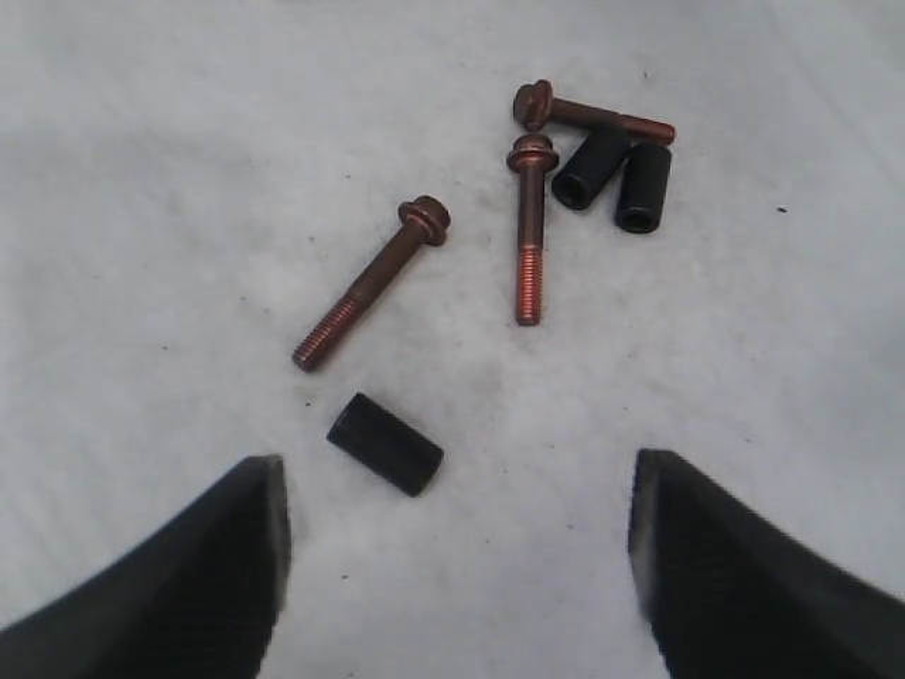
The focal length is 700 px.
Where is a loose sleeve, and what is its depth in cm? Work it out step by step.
Pixel: (386, 443)
Opposite edges: (341, 414), (432, 477)
Apparent size = √((432 - 341)² + (477 - 414)²) = 111 px
Actual size ≈ 3.3 cm
Depth = focal length × actual size / apparent size = 700 × 3.3 / 111 = 20.8 cm
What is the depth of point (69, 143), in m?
0.222
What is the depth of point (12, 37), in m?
0.227
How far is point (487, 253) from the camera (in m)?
0.258
